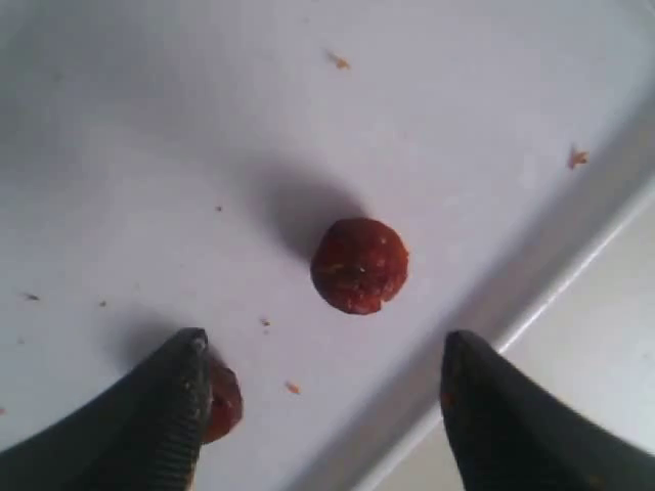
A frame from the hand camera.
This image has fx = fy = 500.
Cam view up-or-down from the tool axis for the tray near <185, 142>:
up
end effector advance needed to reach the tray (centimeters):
4.5
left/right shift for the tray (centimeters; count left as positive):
4.0
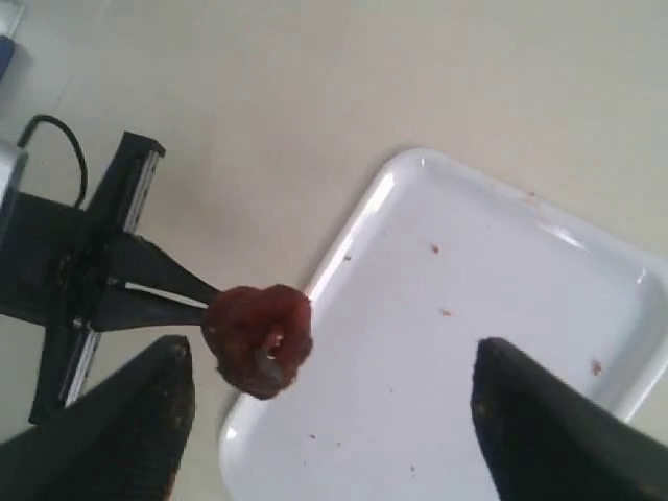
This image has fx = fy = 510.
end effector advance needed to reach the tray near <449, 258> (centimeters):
17.3
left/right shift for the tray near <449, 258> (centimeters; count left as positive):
-7.1
